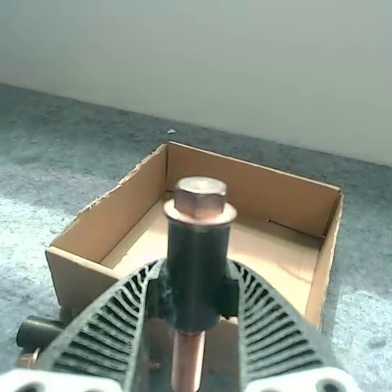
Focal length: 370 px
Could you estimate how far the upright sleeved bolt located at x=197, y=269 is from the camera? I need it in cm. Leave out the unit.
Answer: 11.0
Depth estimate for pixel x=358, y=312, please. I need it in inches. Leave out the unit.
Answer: 10.0
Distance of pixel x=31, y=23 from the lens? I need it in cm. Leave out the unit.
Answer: 47.5
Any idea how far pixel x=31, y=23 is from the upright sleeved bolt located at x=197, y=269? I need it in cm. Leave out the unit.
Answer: 48.2
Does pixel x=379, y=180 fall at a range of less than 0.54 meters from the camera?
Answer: Yes
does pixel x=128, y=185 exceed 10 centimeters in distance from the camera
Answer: Yes
